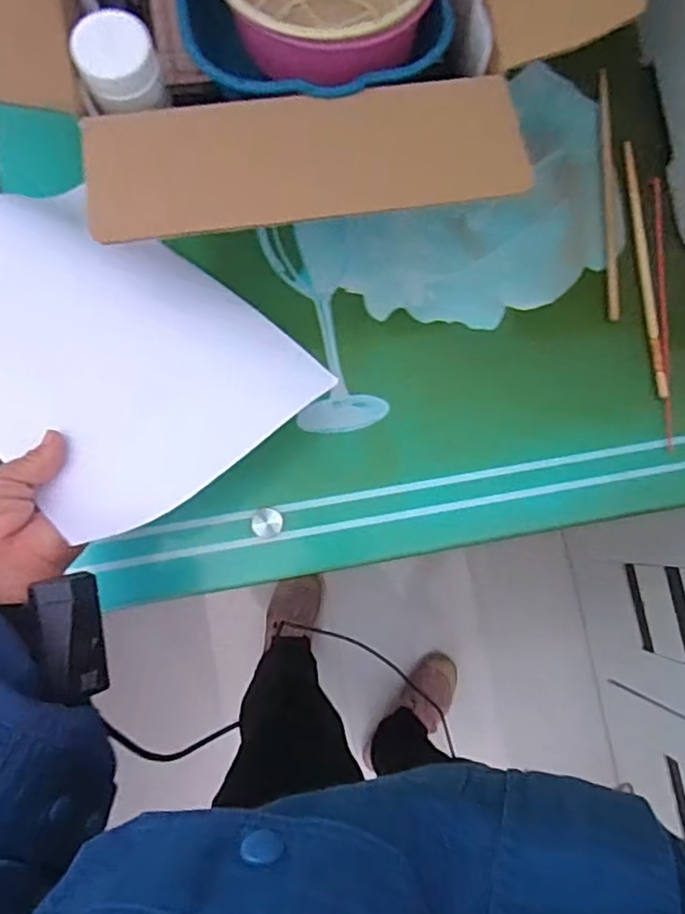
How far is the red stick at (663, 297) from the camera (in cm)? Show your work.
Opposite edges: (656, 176), (668, 449)
Physical span ≈ 24.5 cm
Apparent span = √((668 - 656)² + (449 - 176)²) = 273 px
Focal length ≈ 630 px
Depth = focal length · physical span / apparent span = 630 · 24.5 / 273 = 56.5 cm
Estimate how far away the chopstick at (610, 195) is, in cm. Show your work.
Opposite edges: (605, 71), (615, 321)
Physical span ≈ 22.6 cm
Apparent span = √((615 - 605)² + (321 - 71)²) = 250 px
Depth = focal length · physical span / apparent span = 630 · 22.6 / 250 = 57.0 cm
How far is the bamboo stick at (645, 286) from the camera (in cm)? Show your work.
Opposite edges: (624, 143), (665, 401)
Physical span ≈ 23.6 cm
Apparent span = √((665 - 624)² + (401 - 143)²) = 261 px
Depth = focal length · physical span / apparent span = 630 · 23.6 / 261 = 57.0 cm
